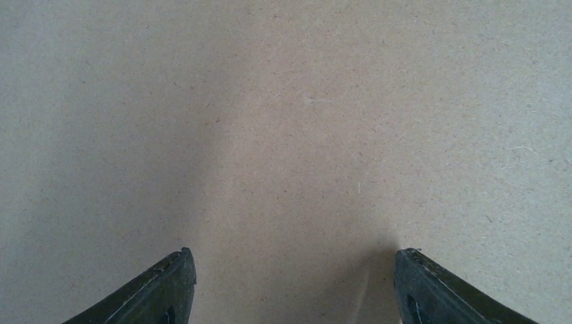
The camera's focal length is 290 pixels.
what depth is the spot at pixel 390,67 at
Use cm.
approx. 11.1 cm
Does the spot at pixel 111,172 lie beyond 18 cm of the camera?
no
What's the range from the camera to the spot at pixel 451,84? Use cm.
approx. 10.8 cm
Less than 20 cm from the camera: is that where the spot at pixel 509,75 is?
yes
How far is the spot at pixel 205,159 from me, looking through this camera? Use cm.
approx. 11.7 cm
